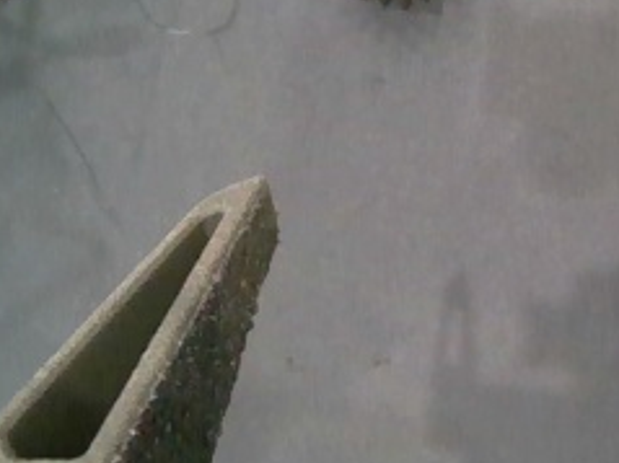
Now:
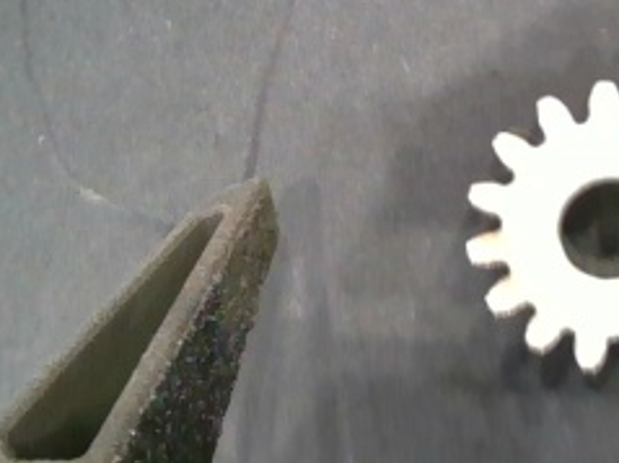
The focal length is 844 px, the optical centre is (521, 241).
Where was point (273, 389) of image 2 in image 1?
[275, 89]
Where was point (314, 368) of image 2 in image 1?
[291, 72]
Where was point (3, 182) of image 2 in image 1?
[128, 41]
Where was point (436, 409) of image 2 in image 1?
[353, 69]
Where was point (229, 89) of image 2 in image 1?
out of view
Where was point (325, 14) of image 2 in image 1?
out of view
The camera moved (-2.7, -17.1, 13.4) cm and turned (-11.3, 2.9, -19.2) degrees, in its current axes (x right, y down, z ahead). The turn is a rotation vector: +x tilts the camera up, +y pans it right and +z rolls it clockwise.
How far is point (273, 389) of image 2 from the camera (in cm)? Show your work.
In image 1: (275, 89)
Lens distortion: small
Without the rotation = (275, 89) rotated by (11.3, -2.9, 19.2) degrees = (309, -181)
Disparity in y = -181 - 389 = -570 px
Pixels from centre = -181 - 241 = -422 px
Depth = (focal length * move down - pixels from centre * move ahead) / disparity = (844 * (-17.1) - (-422) * 13.4) / (-570) = (-14432.4 - (-5654.8)) / (-570) = -8777.6 / (-570) = 15.4 cm
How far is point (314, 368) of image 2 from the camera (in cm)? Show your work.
In image 1: (291, 72)
Lens distortion: small
Without the rotation = (291, 72) rotated by (11.3, -2.9, 19.2) degrees = (331, -193)
Disparity in y = -193 - 368 = -561 px
Pixels from centre = -193 - 241 = -434 px
Depth = (focal length * move down - pixels from centre * move ahead) / disparity = (844 * (-17.1) - (-434) * 13.4) / (-561) = (-14432.4 - (-5815.6)) / (-561) = -8616.8 / (-561) = 15.4 cm
